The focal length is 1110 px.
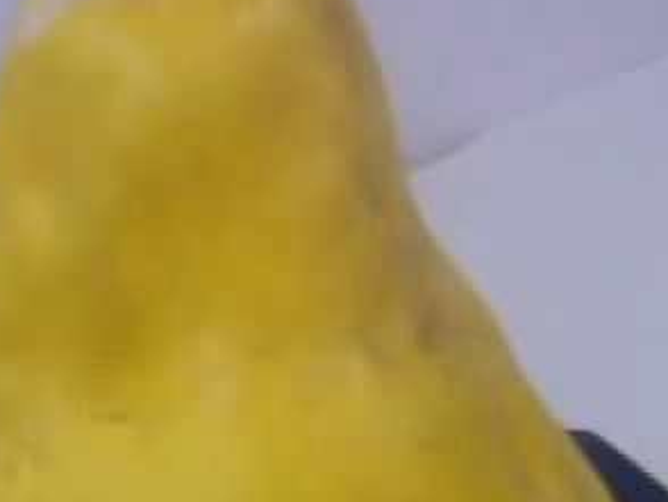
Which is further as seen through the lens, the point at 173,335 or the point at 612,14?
the point at 612,14

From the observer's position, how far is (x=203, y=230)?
0.268 ft

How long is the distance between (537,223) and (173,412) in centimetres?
80.8

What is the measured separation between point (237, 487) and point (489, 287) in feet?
2.426

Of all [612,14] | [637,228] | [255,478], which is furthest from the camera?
[612,14]

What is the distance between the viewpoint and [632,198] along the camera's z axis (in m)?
0.865

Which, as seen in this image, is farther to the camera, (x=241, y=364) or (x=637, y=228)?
(x=637, y=228)

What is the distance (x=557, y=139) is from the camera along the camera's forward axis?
0.993 metres

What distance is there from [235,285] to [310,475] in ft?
0.049

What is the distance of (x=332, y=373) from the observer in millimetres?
81

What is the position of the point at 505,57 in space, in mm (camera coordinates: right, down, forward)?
(146, -167, 984)

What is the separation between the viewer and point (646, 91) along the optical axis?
1.030m

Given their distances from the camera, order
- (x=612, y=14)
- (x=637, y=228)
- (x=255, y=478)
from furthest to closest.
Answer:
(x=612, y=14) > (x=637, y=228) > (x=255, y=478)

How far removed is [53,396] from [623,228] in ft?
2.577

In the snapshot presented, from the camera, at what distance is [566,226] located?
85.2cm

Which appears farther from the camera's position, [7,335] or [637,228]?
[637,228]

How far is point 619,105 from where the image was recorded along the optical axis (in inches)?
40.17

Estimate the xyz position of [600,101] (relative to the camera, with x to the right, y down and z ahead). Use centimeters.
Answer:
(23.7, -13.5, 104.0)

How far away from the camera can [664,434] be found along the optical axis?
0.623 metres

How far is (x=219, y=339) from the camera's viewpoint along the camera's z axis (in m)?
0.080

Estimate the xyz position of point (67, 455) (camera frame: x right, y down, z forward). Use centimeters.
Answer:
(-1.9, 1.4, 7.7)
